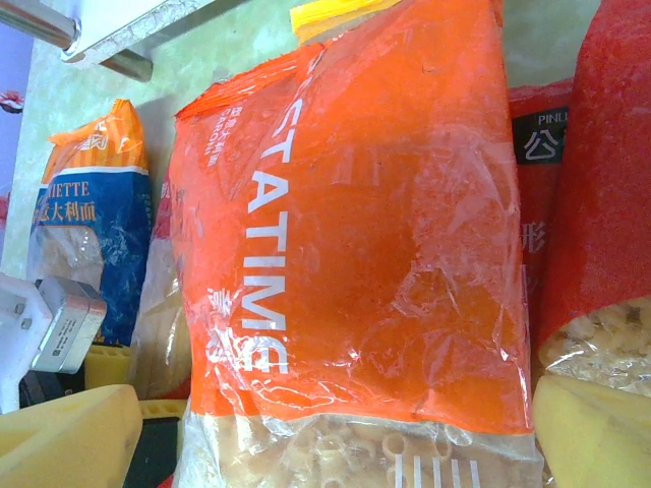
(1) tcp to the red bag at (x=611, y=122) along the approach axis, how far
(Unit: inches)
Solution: 2.1 inches
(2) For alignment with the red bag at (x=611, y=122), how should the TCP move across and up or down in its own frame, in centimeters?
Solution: 8.3 centimeters right, 5.6 centimeters up
